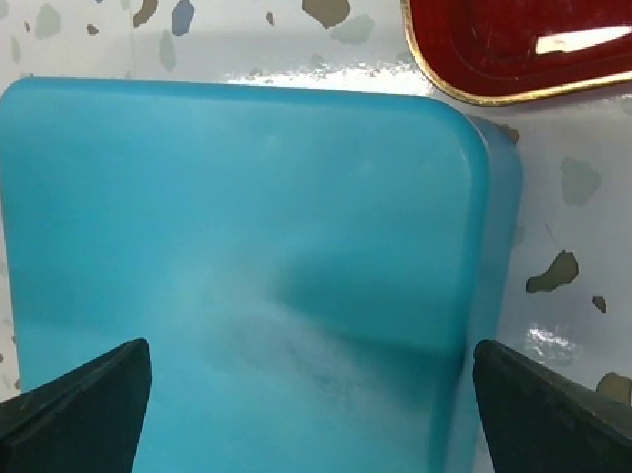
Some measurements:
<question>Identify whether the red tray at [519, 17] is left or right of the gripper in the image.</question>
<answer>Right.</answer>
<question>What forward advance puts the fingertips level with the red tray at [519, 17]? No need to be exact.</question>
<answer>About 95 mm.</answer>
